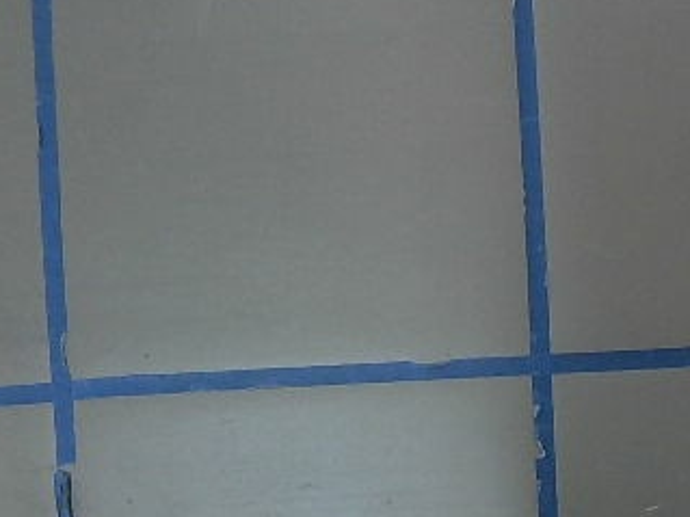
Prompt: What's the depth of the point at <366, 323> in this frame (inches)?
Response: 19.8

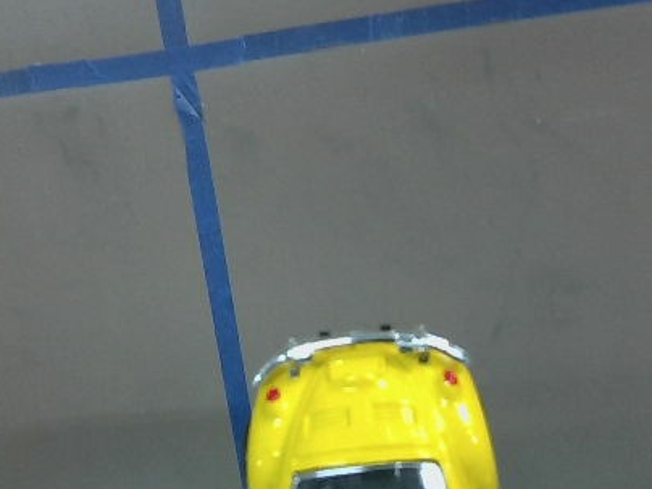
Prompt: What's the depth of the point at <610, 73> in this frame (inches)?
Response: 11.4

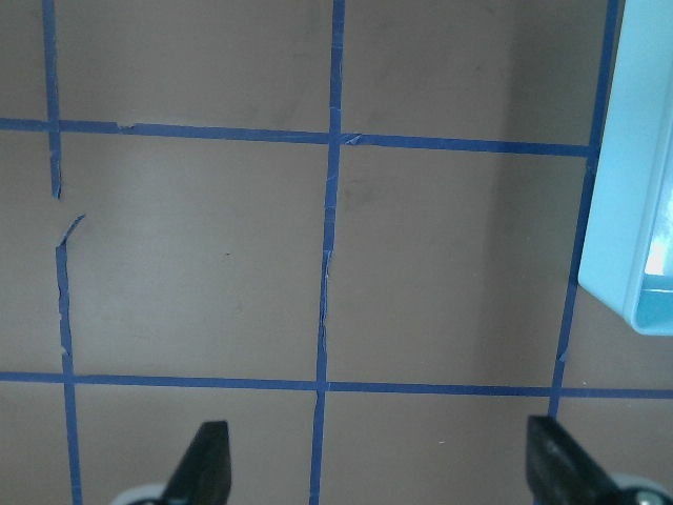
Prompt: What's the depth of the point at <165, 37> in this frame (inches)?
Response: 16.3

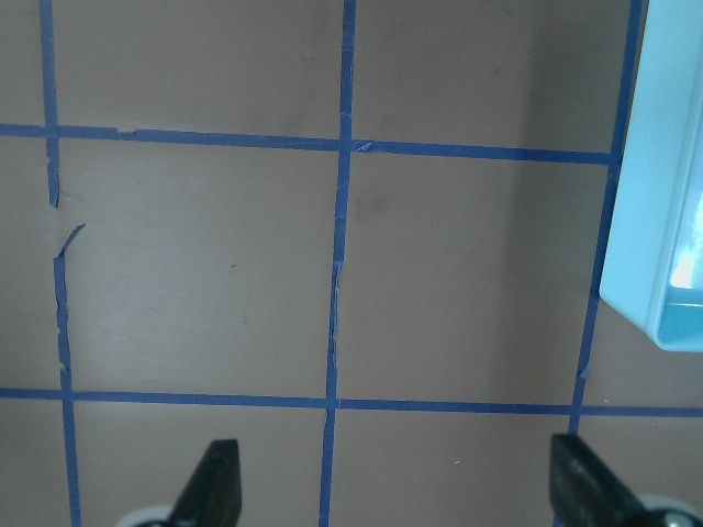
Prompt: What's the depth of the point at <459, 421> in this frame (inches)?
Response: 19.5

